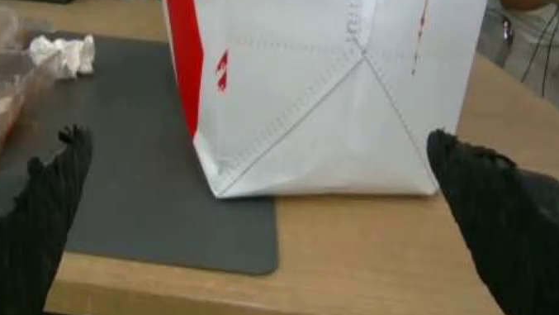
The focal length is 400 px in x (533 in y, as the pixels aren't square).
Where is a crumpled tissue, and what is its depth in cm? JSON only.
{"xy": [63, 54], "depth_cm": 45.9}
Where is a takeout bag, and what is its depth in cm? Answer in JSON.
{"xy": [325, 9], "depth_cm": 28.3}
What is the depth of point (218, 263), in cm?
27.0
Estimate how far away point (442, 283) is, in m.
0.278
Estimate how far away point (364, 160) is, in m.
0.323
